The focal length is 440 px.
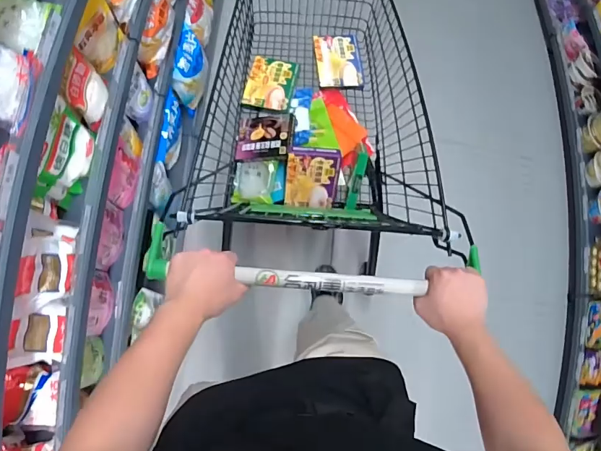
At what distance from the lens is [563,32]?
1705 mm

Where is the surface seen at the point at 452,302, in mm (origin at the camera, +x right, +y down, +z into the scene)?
(222, 107, 605)

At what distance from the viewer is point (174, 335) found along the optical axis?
0.515 meters

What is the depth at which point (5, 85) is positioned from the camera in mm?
513

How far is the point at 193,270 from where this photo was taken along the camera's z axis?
58.7cm

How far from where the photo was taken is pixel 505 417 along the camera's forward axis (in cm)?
45.4

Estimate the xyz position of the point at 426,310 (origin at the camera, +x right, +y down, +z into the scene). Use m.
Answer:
(0.191, 0.122, 0.633)

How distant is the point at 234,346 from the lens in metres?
1.537

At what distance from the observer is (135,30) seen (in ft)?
3.118

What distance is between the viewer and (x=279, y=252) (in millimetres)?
1559

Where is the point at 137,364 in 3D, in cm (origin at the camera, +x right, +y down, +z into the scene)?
(-18.4, 16.2, 46.8)

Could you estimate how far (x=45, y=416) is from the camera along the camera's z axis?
2.341ft

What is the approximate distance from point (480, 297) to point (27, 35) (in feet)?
2.675
